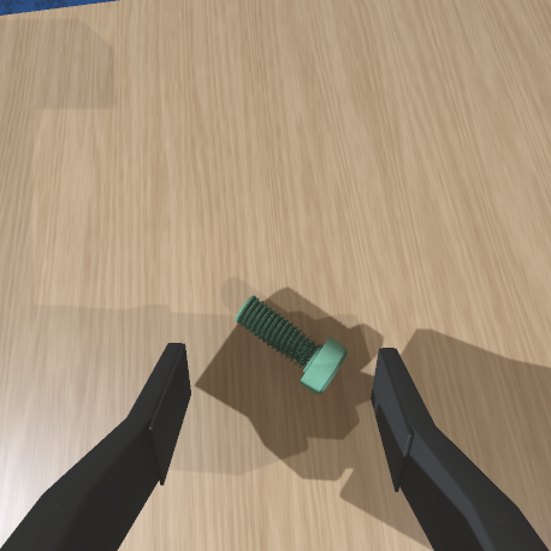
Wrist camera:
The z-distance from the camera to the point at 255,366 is 0.138 m.
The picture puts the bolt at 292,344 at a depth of 0.126 m.
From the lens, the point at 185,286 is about 0.148 m away.
